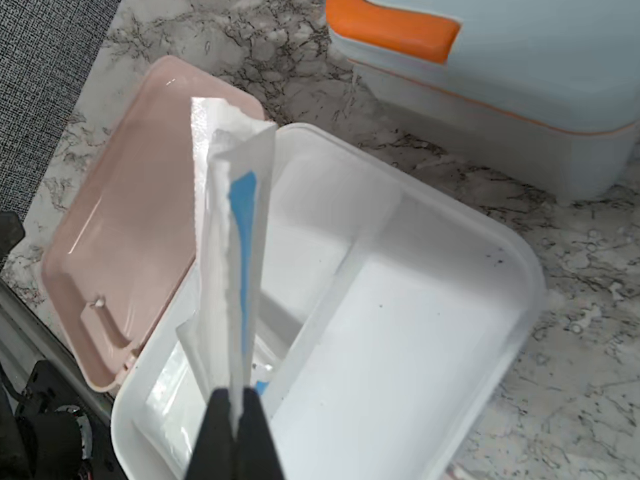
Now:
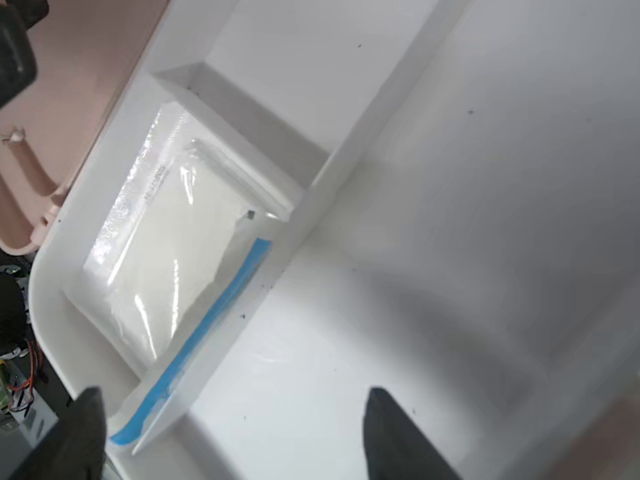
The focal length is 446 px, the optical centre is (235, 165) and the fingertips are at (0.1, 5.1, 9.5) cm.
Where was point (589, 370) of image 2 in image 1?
[441, 464]
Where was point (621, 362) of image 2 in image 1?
[448, 458]
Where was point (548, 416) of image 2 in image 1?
out of view
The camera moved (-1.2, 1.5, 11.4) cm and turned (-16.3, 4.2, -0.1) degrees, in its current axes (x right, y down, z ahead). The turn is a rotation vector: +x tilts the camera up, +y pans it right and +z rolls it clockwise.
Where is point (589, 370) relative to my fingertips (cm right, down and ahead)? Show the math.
Same point in image 1: (441, 464)
Lens distortion: small
Without the rotation = (441, 464) rotated by (16.3, -4.2, 0.1) degrees = (379, 301)
Shift in x = 379 - 589 = -210 px
Pixels from centre = 379 - 235 = 144 px
Depth = (focal length · move right - pixels from centre · move ahead) / shift = (446 · (-1.2) - 144 · 11.4) / (-210) = (-535.2 - 1641.6) / (-210) = -2176.8 / (-210) = 10.4 cm
Right of the camera ≈ 8.3 cm
Down from the camera ≈ 4.5 cm
Offset = (right, down, depth) - fingertips = (8.3, 4.5, 10.4) - (0.1, 5.1, 9.5) = (8.2, -0.6, 0.9) cm
Between the fingers? no
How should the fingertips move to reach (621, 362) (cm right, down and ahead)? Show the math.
Same point in image 1: (448, 458)
Lens distortion: small
Without the rotation = (448, 458) rotated by (16.3, -4.2, 0.1) degrees = (385, 296)
Shift in x = 385 - 621 = -236 px
Pixels from centre = 385 - 235 = 150 px
Depth = (focal length · move right - pixels from centre · move ahead) / shift = (446 · (-1.2) - 150 · 11.4) / (-236) = (-535.2 - 1710) / (-236) = -2245.2 / (-236) = 9.5 cm
Right of the camera ≈ 8.2 cm
Down from the camera ≈ 3.9 cm
Offset = (right, down, depth) - fingertips = (8.2, 3.9, 9.5) - (0.1, 5.1, 9.5) = (8.1, -1.2, 0.0) cm
Between the fingers? no
